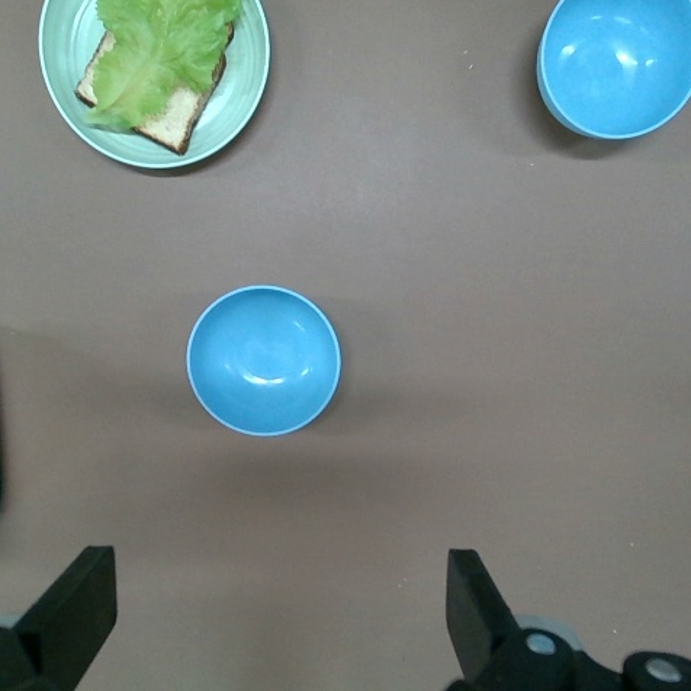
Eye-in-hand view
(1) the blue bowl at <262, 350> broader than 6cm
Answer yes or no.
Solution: yes
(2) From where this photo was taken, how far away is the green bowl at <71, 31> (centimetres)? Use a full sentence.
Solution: The z-distance from the camera to the green bowl at <71, 31> is 48.8cm.
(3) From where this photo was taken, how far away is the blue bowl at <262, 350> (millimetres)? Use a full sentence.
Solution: The blue bowl at <262, 350> has a depth from the camera of 535mm.
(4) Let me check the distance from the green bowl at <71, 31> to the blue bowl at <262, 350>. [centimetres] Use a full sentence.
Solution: Measured point to point, the green bowl at <71, 31> and the blue bowl at <262, 350> are 32.7cm apart.
